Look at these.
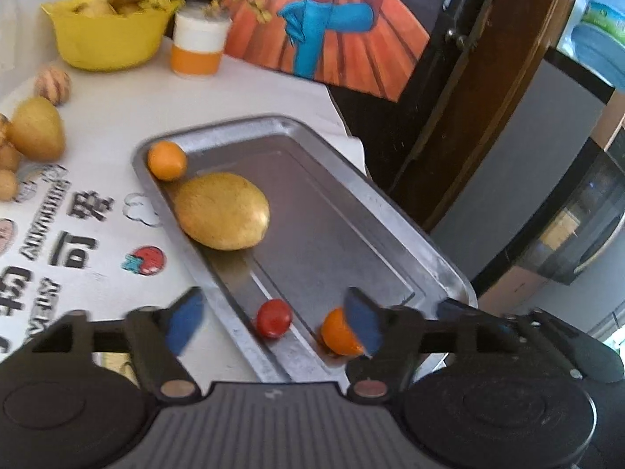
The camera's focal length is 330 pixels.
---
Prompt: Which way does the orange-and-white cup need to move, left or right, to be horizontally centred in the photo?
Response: right

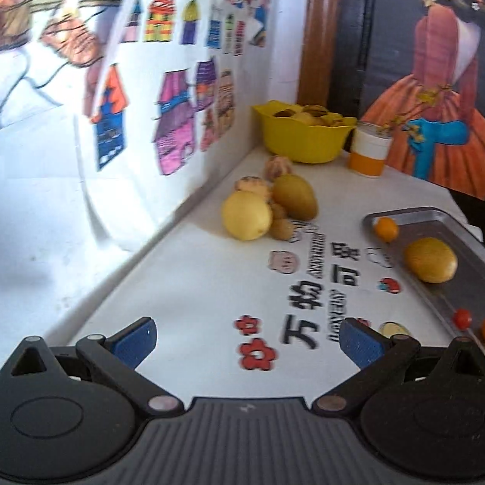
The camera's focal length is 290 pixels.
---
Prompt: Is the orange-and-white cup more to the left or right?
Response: right

